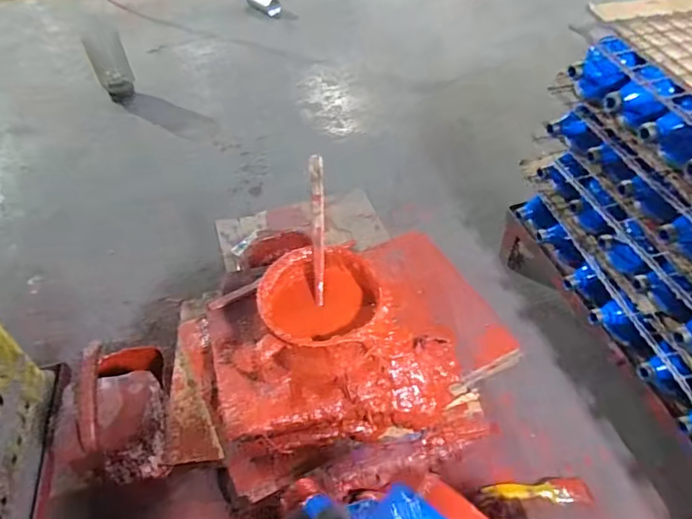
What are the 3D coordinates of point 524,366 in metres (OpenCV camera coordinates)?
(0.369, 0.222, 1.030)

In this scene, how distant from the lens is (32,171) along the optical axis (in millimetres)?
1775

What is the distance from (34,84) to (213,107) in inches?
31.00

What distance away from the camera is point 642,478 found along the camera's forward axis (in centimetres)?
85.6

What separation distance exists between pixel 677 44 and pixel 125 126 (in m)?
1.76

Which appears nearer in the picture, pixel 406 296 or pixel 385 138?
pixel 406 296

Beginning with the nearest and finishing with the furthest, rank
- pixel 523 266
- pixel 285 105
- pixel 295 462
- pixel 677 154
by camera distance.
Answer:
pixel 295 462 → pixel 677 154 → pixel 523 266 → pixel 285 105

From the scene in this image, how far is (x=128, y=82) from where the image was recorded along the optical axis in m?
1.93

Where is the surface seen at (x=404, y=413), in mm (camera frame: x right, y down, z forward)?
(67, 177, 572)

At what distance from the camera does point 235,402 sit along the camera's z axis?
1.898ft

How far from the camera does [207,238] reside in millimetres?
1346

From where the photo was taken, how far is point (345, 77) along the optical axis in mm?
1943

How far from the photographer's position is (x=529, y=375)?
102.0 cm

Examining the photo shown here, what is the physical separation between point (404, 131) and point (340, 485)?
1147 millimetres

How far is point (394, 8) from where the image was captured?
251.4 cm

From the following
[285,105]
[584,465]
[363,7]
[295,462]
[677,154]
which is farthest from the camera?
[363,7]

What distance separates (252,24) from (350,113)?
102.7 centimetres

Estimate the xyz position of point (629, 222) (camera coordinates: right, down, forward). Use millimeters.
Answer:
(460, -61, 810)

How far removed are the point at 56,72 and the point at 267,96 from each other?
901mm

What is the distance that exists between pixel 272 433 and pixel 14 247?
1.34 m

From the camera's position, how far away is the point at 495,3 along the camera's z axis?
2.27 meters

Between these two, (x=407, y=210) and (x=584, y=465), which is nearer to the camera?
(x=584, y=465)

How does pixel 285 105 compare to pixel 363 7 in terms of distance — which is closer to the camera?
pixel 285 105
